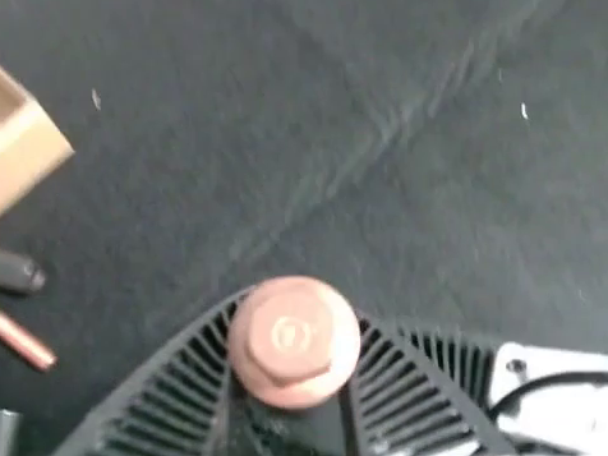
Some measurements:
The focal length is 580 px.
Is the bolt seen at column 293, row 342 more than 0.051 m from where the picture was taken? -> yes
At what distance from the camera does the spot at pixel column 185, row 70 appear? -> I'd estimate 0.310 m.
From the spot at pixel column 234, row 206, how far is the bolt seen at column 293, row 342? -> They're about 0.198 m apart.
What's the depth of the spot at pixel column 19, row 199 in this frame? -> Close to 0.289 m.
